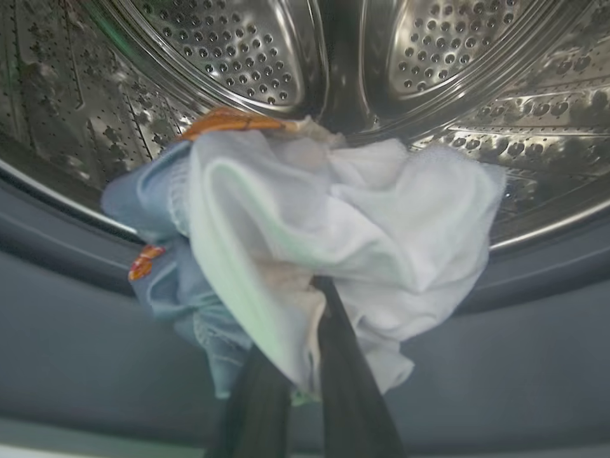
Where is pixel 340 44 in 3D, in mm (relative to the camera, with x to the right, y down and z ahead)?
(32, -167, 278)

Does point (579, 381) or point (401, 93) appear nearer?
point (579, 381)

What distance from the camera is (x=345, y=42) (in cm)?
27.6

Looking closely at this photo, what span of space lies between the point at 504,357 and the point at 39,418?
5.84 inches

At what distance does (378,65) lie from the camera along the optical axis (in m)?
0.294

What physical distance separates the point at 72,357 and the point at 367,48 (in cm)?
30.4

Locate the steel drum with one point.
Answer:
[239, 51]

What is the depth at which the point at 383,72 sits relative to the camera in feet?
0.981

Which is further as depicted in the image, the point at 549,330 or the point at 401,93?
the point at 401,93

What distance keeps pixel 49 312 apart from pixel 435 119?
0.331m

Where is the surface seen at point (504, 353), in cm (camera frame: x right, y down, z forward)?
(7.0, 4.4, 10.8)

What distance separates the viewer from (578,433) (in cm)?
8.4

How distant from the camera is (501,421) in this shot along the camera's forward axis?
96mm

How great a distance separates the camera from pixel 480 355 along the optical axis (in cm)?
11.2

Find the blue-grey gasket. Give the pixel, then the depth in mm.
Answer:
(35, 318), 109 mm

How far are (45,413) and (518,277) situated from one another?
168 mm

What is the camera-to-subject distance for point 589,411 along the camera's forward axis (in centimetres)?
8.4

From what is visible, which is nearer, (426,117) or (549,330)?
(549,330)

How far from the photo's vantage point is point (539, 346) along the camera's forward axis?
0.336 feet
